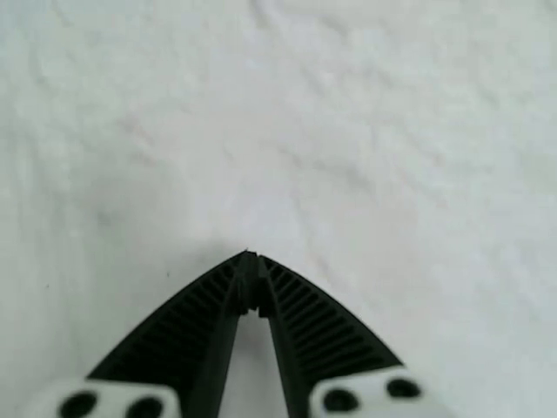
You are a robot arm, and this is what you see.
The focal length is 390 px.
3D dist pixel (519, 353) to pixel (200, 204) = 11.5 cm
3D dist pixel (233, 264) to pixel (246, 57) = 7.8 cm
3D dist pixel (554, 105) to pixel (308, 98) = 7.7 cm
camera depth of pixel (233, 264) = 12.4 cm
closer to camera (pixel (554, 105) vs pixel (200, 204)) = Pixel (554, 105)
